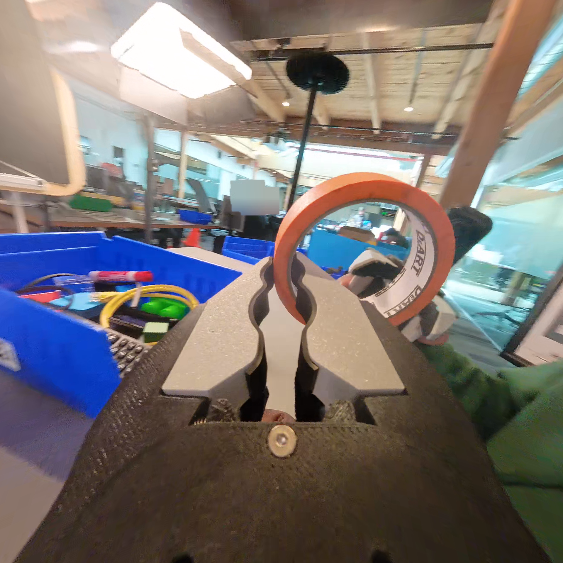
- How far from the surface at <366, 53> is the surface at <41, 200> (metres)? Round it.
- 3.6 meters
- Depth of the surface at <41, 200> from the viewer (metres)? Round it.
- 1.6 meters
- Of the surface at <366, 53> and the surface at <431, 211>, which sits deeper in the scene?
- the surface at <366, 53>
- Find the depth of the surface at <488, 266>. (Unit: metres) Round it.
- 4.1 meters
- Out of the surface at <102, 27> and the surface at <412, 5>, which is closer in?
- the surface at <412, 5>
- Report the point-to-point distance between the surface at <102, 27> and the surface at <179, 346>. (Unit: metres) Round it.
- 4.6 meters
